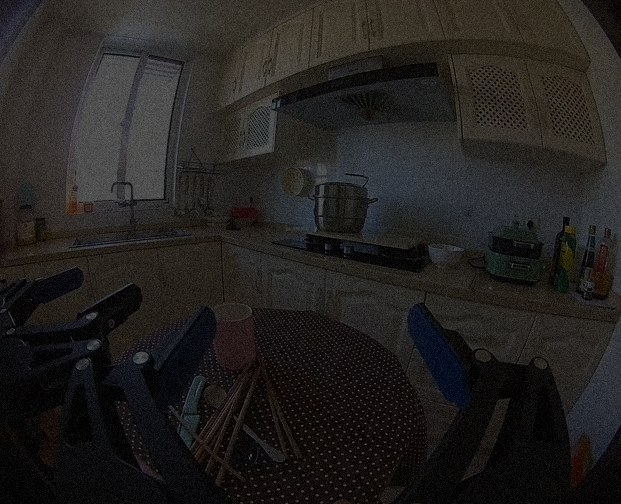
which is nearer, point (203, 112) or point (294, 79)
Point (294, 79).
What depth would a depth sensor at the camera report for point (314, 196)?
4.1 ft.
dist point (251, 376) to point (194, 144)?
6.2 ft.
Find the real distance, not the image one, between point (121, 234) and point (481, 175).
7.3 ft.
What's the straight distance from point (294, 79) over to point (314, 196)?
2.5 ft.
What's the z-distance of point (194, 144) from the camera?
5.6 ft.
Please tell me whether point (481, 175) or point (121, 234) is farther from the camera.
Point (121, 234).
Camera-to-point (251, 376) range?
1.2 ft.
